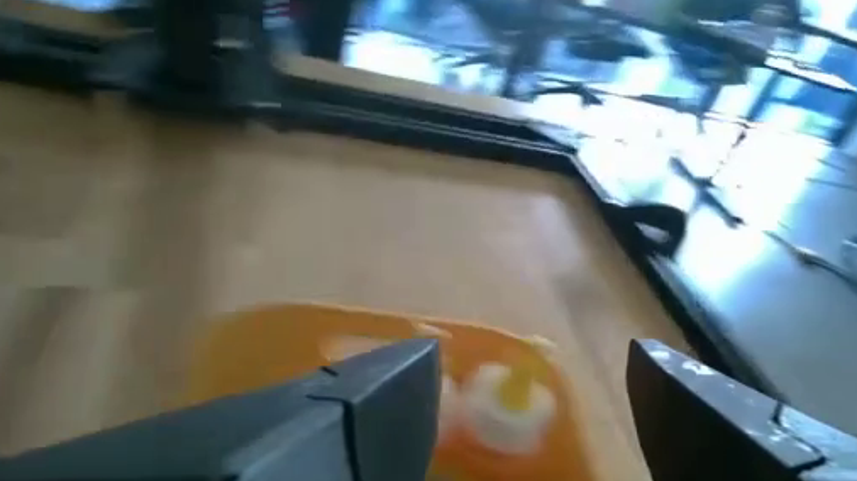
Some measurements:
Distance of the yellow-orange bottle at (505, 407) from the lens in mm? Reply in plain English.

The distance from the camera to the yellow-orange bottle at (505, 407) is 179 mm.

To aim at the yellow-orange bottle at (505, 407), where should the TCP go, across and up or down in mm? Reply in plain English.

Aiming the tool tip at the yellow-orange bottle at (505, 407) without moving forward requires 5 mm to the left and 49 mm down.

